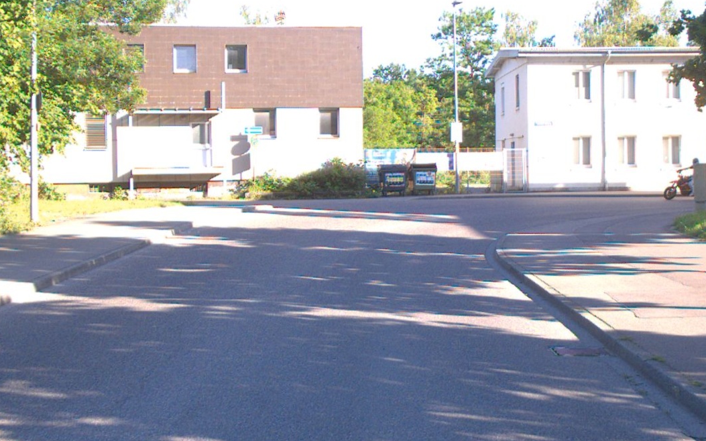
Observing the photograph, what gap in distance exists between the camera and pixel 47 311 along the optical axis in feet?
40.3

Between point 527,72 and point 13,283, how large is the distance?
134 ft

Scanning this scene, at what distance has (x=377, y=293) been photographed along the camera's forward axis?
1318 centimetres

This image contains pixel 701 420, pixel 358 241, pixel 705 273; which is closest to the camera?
pixel 701 420

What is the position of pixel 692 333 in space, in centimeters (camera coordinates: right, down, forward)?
(294, 93, 930)

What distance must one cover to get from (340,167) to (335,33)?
603cm

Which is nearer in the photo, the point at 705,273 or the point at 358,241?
the point at 705,273

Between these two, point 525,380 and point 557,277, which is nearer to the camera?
point 525,380

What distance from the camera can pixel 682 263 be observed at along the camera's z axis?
14.9 m

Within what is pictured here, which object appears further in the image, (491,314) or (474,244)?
(474,244)

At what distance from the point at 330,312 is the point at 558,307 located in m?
2.60

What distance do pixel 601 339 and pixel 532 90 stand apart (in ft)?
141

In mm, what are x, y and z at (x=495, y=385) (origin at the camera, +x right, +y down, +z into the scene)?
(1030, 1133, 7827)

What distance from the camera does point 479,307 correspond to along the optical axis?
11974 millimetres

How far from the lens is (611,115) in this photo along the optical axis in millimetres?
51891

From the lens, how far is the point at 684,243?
18215 millimetres

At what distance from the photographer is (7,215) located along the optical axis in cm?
2397

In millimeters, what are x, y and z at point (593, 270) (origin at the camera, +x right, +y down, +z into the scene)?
(3281, 648, 14715)

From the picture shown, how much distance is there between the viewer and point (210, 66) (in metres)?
49.6

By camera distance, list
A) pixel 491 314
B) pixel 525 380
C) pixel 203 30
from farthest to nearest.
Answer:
1. pixel 203 30
2. pixel 491 314
3. pixel 525 380

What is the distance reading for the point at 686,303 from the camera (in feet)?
36.2

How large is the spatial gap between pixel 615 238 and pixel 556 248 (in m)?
1.92

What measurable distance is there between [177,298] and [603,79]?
42.0m
